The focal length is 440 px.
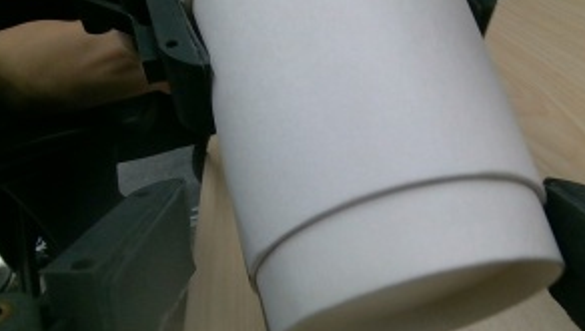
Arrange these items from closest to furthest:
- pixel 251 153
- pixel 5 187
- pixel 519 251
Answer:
pixel 519 251 < pixel 251 153 < pixel 5 187

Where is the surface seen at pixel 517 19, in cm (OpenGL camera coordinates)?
(22.8, 14.8, -42.6)

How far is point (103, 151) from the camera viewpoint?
16.88 inches

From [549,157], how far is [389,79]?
237 mm

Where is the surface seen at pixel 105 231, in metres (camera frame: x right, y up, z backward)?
(-0.032, -0.011, -0.076)

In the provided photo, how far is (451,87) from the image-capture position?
70 millimetres

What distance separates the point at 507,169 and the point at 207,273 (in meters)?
0.225

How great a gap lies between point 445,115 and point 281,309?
4.6cm

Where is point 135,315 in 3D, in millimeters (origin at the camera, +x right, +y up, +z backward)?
(-25, -24, -70)

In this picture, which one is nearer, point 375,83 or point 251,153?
point 375,83

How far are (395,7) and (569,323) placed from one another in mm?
169

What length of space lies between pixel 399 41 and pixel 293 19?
20mm

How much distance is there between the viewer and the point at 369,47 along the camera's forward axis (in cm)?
7.1

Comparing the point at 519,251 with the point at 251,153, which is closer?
the point at 519,251

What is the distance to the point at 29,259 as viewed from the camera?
3.432 ft

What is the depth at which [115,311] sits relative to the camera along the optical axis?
64mm

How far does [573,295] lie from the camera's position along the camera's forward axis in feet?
0.257

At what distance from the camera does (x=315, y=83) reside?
0.240 ft

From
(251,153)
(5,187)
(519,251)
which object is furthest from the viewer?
(5,187)

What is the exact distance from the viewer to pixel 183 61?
4.11 inches

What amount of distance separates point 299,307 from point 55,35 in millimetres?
362

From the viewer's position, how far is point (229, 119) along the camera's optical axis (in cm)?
10.0

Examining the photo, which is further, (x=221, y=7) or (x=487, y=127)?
(x=221, y=7)
